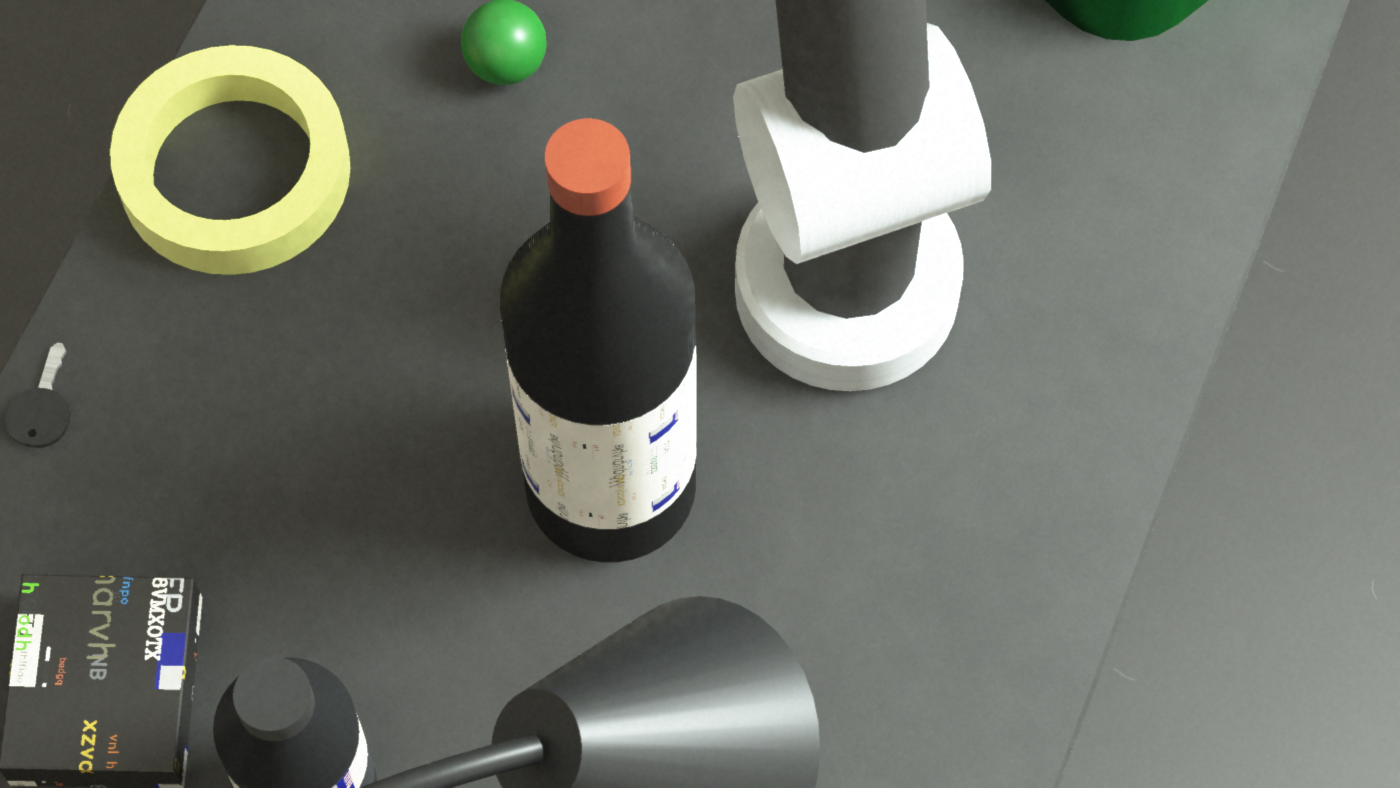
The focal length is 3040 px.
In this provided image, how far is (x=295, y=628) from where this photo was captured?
1.319 meters

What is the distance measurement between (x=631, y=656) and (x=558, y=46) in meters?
0.469

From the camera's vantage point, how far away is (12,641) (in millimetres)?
1317

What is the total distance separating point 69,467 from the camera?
53.15 inches

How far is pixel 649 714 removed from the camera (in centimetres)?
102.9

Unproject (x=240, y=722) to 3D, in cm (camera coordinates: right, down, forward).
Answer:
(-18.0, 12.8, 118.6)

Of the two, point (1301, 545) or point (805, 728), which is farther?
point (1301, 545)

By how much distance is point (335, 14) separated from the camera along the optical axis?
144.6 cm

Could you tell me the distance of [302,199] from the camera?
54.26 inches

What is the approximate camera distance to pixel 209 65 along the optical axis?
4.616 ft

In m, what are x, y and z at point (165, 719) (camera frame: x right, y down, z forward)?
(-0.224, 0.137, 1.275)

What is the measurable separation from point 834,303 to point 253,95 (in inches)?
11.81

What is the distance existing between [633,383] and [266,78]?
1.078 feet

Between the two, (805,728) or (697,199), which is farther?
(697,199)

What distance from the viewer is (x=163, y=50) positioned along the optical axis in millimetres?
2154

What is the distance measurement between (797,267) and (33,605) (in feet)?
1.177

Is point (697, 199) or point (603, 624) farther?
point (697, 199)
